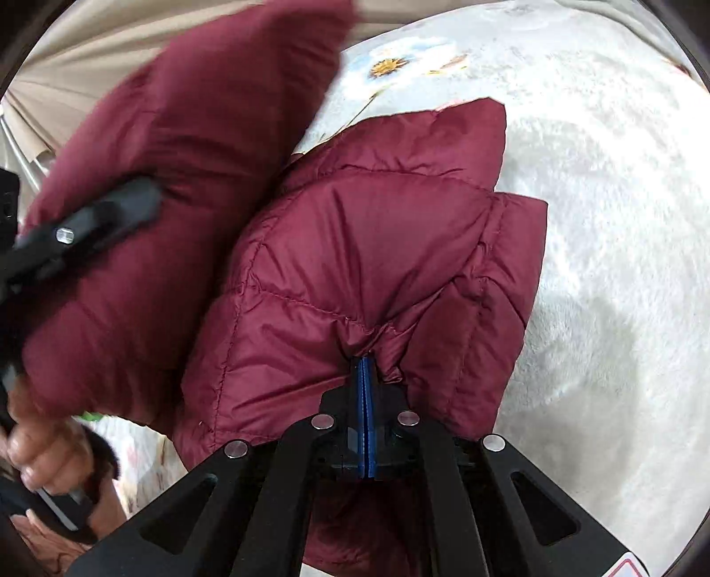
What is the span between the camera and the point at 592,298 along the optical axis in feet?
0.27

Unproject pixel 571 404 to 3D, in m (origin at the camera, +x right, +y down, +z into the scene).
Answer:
(0.083, 0.040, 0.076)

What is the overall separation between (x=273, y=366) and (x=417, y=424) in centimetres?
5.5

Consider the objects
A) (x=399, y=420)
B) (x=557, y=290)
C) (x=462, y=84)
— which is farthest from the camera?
(x=462, y=84)

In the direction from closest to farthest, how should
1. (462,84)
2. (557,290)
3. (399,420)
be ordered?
1. (399,420)
2. (557,290)
3. (462,84)

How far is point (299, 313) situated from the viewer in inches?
3.88

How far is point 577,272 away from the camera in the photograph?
0.305ft

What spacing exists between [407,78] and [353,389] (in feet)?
1.05

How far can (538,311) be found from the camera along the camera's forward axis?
0.331 feet

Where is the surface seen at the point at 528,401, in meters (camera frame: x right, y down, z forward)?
(0.069, 0.041, 0.089)

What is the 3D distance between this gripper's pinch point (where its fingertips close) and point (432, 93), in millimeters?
260

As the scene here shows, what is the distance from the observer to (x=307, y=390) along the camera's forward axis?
9.5 centimetres

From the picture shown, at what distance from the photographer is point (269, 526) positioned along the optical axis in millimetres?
39

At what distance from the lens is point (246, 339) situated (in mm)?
96

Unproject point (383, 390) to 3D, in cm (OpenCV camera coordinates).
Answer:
(0.9, 3.0, 8.9)

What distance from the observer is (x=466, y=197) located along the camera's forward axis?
92mm

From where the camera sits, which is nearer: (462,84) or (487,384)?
(487,384)

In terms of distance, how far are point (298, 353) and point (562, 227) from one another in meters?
0.13

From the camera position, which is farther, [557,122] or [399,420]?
[557,122]

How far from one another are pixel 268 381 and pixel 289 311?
0.03 meters

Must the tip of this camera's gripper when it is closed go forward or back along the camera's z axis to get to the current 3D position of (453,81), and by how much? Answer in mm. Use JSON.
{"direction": "forward", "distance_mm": 63}

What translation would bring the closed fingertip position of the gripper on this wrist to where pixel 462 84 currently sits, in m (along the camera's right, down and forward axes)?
(0.098, -0.239, 0.053)

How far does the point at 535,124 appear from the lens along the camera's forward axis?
12.3cm

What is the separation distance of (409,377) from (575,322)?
0.07 meters

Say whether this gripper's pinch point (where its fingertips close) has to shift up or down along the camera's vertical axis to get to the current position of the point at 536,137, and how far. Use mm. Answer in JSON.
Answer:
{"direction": "up", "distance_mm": 139}

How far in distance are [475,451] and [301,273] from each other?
0.275 feet
